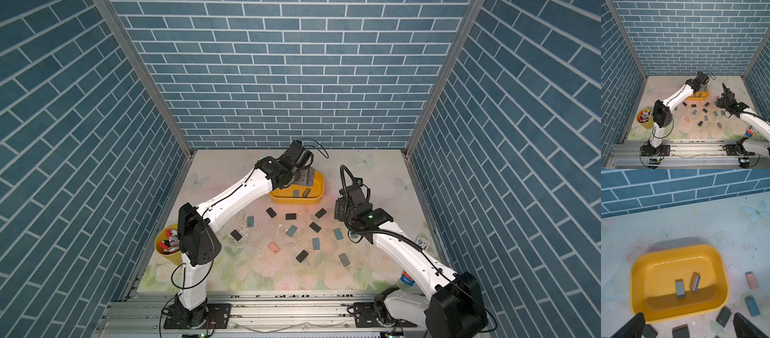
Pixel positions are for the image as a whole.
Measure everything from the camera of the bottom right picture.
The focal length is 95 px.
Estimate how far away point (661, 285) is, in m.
0.288
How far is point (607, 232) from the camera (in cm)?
34.4
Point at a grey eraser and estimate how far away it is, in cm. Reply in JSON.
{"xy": [680, 288], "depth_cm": 27.7}
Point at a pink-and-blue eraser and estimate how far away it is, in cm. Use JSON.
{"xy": [695, 282], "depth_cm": 27.9}
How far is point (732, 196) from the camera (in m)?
0.411
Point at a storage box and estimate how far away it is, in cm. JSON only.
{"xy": [662, 271], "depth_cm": 30.0}
